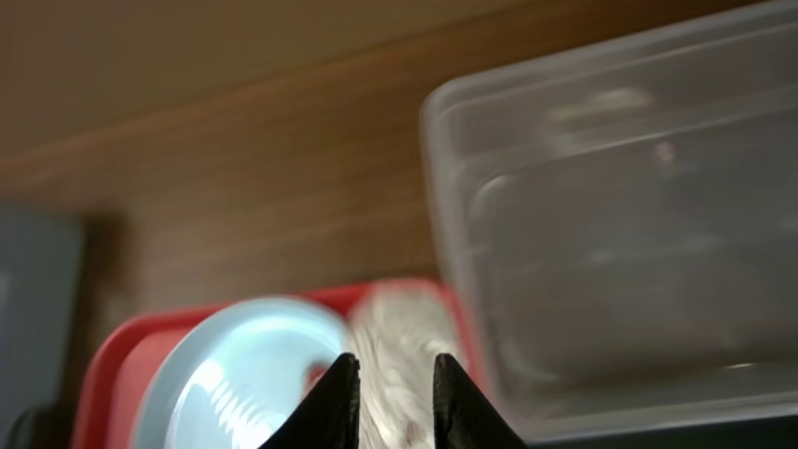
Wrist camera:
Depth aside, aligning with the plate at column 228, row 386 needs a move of 0.122m to the left and 0.157m down.
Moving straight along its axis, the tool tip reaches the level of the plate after 0.144m.
